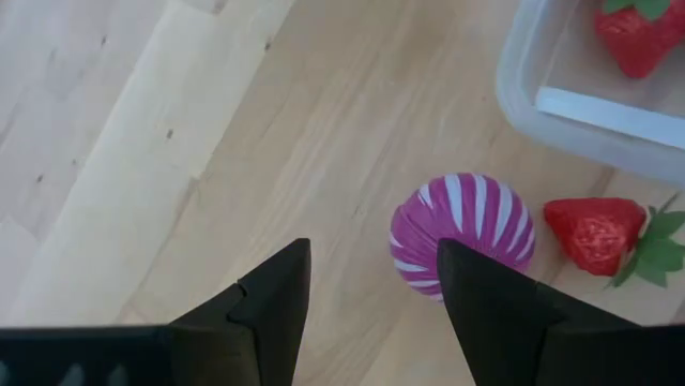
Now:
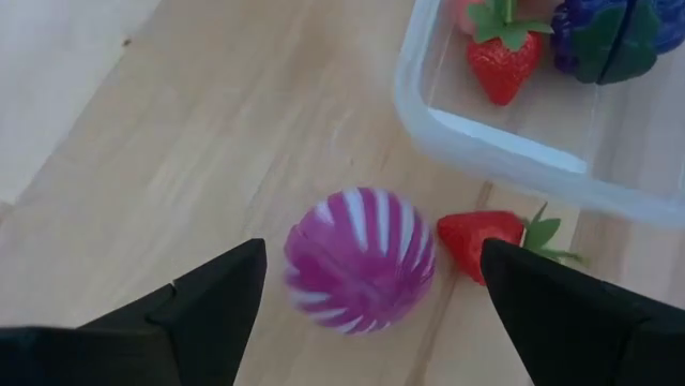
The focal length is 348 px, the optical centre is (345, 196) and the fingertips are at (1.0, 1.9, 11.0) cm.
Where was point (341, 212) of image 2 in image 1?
[440, 196]
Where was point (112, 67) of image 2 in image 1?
[256, 69]
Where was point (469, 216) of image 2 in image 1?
[579, 202]
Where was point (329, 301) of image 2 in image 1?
[425, 273]
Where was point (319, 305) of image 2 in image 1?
[416, 275]
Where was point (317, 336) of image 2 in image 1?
[416, 301]
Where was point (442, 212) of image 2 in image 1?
[551, 196]
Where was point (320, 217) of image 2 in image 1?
[422, 200]
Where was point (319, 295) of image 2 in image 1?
[417, 267]
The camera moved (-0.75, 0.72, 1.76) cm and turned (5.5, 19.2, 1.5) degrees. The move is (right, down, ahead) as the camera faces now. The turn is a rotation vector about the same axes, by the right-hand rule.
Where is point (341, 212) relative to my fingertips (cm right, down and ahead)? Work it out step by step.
Match in image 1: (440, 196)
Lens distortion: small
Without the rotation = (440, 196) rotated by (-5.5, -19.2, -1.5) degrees = (322, 228)
Shift in x = 322 - 341 = -19 px
Pixels from centre = 322 - 345 = -23 px
Depth = (focal length * move right - pixels from centre * move ahead) / shift = (348 * (-0.75) - (-23) * 1.76) / (-19) = (-261 - (-40.48)) / (-19) = -220.52 / (-19) = 11.6 cm
Right of the camera = (x - centre x) * depth / focal length = (341 - 345) * 11.6 / 348 = -0.1 cm
Down from the camera = (y - centre y) * depth / focal length = (212 - 196) * 11.6 / 348 = 0.5 cm
From the fingertips = (right, down, depth) - fingertips = (-0.1, 0.5, 11.6) - (1.0, 1.9, 11.0) = (-1.1, -1.4, 0.6) cm
Between the fingers? maybe
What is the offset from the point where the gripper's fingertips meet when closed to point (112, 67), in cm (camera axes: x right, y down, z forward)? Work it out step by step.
Match in image 1: (256, 69)
Lens distortion: small
Without the rotation = (256, 69) rotated by (-5.5, -19.2, -1.5) degrees = (116, 93)
Shift in y = 93 - 67 = 26 px
Pixels from centre = 93 - 196 = -103 px
Depth = (focal length * move down - pixels from centre * move ahead) / shift = (348 * 0.72 - (-103) * 1.76) / 26 = (250.56 - (-181.28)) / 26 = 431.84 / 26 = 16.6 cm
Right of the camera ~ -11.3 cm
Down from the camera ~ -6.3 cm
From the fingertips = (right, down, depth) - fingertips = (-11.3, -6.3, 16.6) - (1.0, 1.9, 11.0) = (-12.3, -8.2, 5.6) cm
Between the fingers? no
